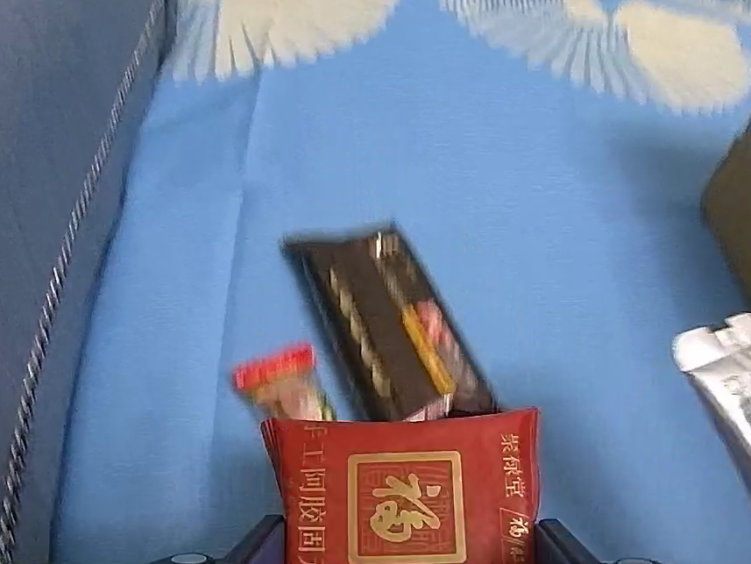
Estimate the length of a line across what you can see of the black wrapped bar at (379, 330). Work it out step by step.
True span ≈ 4.7 cm
Edges: (337, 352), (442, 299)
Span in the image = √((442 − 337)² + (352 − 299)²) = 118 px
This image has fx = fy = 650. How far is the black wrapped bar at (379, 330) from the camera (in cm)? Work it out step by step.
Depth = focal length × true span ÷ span in the image = 650 × 4.7 ÷ 118 = 25.9 cm
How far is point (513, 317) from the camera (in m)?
0.282
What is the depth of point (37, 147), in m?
0.192
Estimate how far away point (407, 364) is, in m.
0.243
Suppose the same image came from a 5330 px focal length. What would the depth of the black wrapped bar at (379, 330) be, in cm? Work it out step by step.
Depth = focal length × true span ÷ span in the image = 5330 × 4.7 ÷ 118 = 212.3 cm
